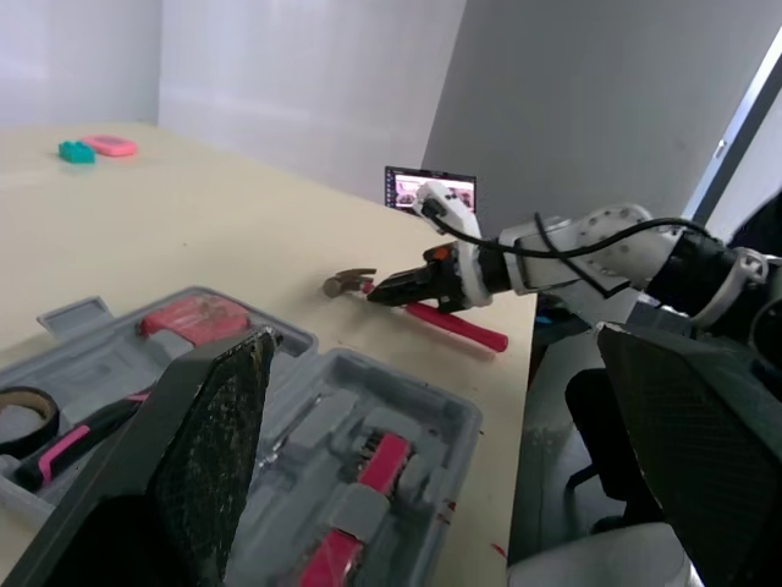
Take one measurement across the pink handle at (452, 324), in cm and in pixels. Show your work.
Physical span ≈ 9.9 cm
Edge pixels: (406, 306), (507, 346)
Span in pixels = √((507 - 406)² + (346 - 306)²) = 109 px
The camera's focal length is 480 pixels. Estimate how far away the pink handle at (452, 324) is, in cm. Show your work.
Distance from the camera = focal length × physical span / span in pixels = 480 × 9.9 / 109 = 43.6 cm
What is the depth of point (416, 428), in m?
0.29
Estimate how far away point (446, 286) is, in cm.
42.1
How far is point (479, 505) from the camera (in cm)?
27.1
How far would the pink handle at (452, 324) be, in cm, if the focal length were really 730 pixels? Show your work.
Distance from the camera = focal length × physical span / span in pixels = 730 × 9.9 / 109 = 66.3 cm
